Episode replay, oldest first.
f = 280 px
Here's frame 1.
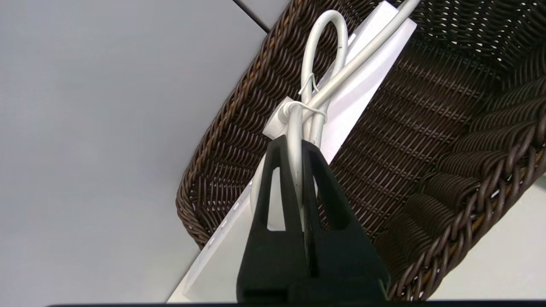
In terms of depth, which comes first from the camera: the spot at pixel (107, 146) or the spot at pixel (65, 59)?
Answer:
the spot at pixel (65, 59)
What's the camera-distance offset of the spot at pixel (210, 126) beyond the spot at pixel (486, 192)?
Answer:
106 mm
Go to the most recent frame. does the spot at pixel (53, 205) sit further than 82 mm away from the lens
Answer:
yes
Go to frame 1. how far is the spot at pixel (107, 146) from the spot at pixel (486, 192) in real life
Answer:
238 mm
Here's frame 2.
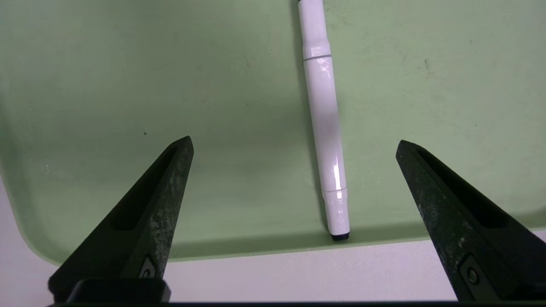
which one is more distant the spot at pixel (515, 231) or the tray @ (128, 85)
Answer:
the tray @ (128, 85)
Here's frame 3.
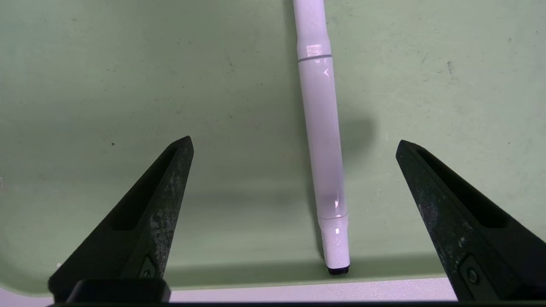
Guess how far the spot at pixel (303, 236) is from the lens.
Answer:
162 mm
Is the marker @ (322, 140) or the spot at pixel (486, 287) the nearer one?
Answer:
the spot at pixel (486, 287)
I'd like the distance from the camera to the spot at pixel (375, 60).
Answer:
139 mm
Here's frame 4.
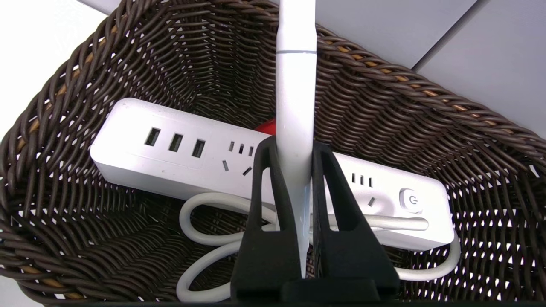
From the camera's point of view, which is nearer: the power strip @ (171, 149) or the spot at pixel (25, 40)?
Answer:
the power strip @ (171, 149)
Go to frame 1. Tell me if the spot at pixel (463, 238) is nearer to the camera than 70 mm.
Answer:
no
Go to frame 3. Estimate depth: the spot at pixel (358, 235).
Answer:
162 mm
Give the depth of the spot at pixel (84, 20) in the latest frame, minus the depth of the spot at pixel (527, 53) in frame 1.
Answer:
99 mm
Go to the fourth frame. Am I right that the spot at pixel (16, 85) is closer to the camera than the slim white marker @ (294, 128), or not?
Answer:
no
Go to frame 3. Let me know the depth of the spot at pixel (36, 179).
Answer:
157 mm
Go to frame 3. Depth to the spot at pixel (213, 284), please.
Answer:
163 mm
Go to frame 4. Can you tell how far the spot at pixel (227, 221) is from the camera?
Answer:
229 mm
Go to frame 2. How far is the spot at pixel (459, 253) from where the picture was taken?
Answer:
81 mm
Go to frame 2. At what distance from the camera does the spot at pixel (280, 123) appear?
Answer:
177 mm
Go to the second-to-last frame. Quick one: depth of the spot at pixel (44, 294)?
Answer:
171 mm
